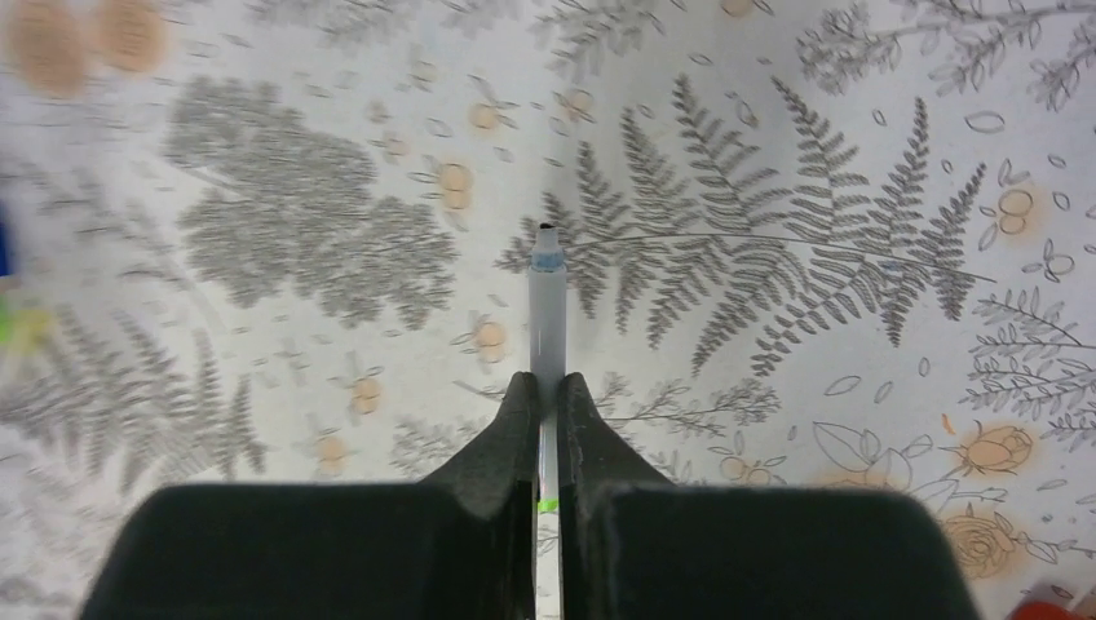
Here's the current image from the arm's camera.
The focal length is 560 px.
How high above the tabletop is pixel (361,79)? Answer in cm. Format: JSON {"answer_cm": 0.0}
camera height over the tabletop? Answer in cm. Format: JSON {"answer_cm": 19.8}
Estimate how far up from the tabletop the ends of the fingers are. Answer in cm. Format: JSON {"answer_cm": 6.1}
